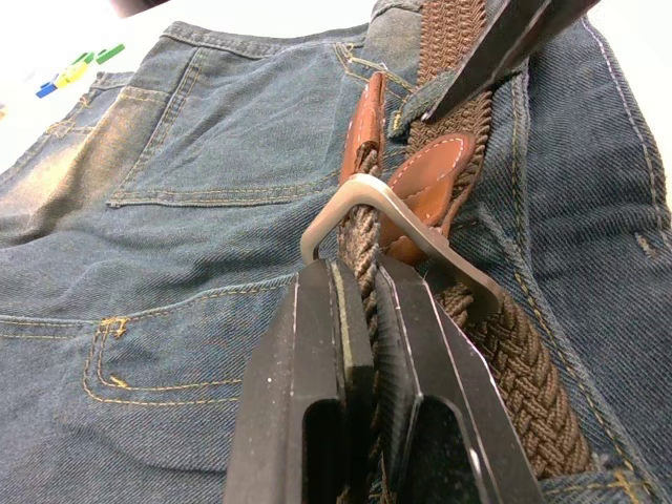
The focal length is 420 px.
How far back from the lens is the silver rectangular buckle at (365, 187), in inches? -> 3.6 in
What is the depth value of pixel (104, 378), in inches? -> 6.5 in
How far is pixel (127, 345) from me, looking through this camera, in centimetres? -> 17.0 cm
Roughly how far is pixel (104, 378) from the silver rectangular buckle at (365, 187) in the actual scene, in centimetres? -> 13.8 cm
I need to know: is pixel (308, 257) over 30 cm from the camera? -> No
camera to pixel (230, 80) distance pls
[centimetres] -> 29.8 cm
